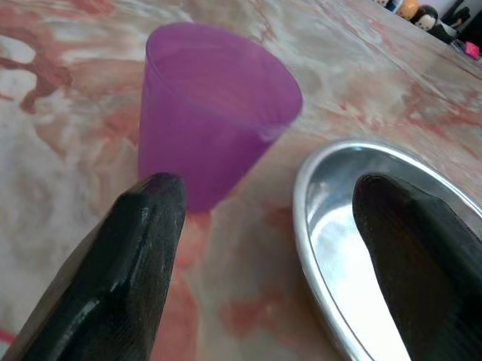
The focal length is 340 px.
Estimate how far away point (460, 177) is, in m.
0.361
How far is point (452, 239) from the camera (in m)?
0.065
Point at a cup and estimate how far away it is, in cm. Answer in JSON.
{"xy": [190, 111], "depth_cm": 13.0}
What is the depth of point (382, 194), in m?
0.086
